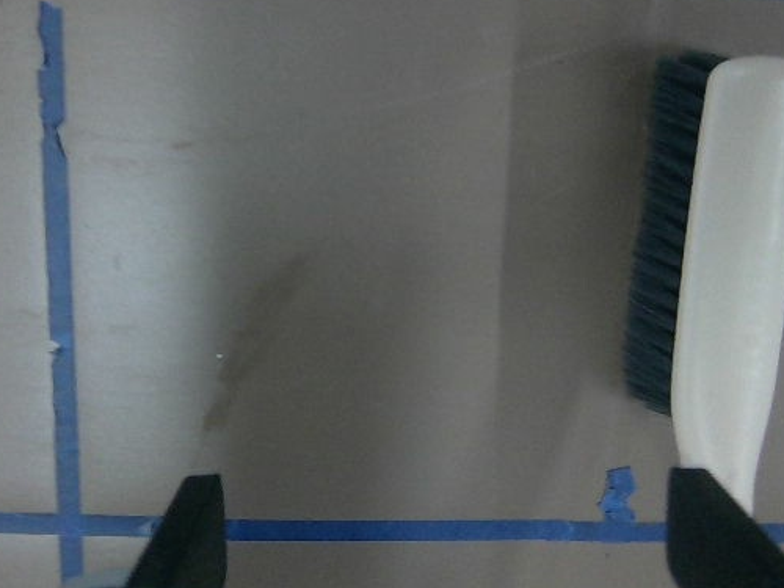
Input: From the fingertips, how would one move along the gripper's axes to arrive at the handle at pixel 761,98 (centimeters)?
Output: right 11.8, up 9.2 and forward 10.4
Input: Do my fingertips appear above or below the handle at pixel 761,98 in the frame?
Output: below
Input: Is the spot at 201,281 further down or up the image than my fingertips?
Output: up
